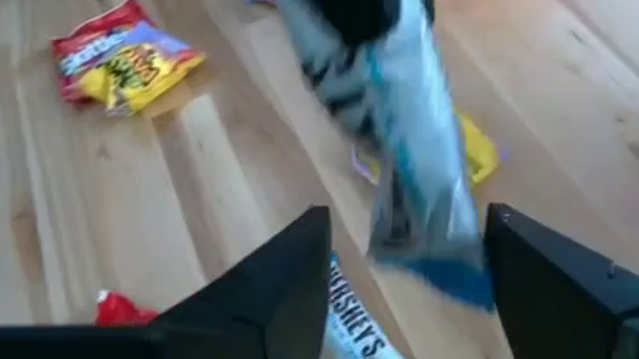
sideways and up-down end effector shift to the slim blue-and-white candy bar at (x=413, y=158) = 0.1 inches to the left, then 0.7 inches up
